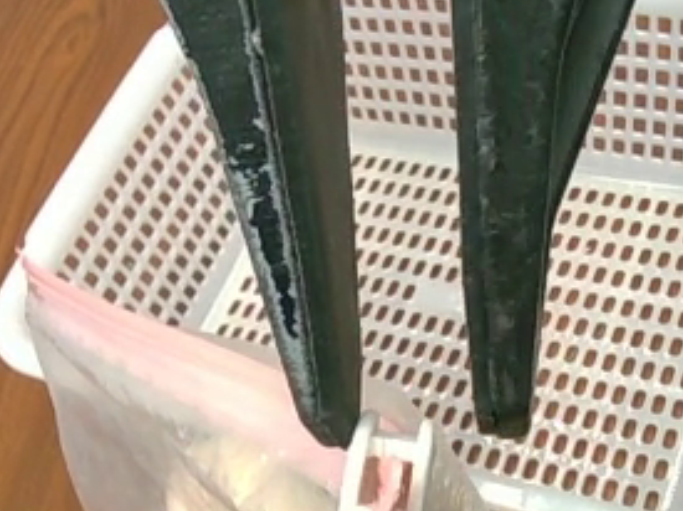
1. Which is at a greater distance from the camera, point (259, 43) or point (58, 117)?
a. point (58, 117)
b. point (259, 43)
a. point (58, 117)
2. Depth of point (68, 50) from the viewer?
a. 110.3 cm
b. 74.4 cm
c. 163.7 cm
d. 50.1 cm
b. 74.4 cm
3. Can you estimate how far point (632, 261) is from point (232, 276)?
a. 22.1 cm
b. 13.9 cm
a. 22.1 cm
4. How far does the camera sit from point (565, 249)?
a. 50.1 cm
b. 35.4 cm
a. 50.1 cm
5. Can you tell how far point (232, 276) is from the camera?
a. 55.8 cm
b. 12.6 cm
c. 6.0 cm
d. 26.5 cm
a. 55.8 cm
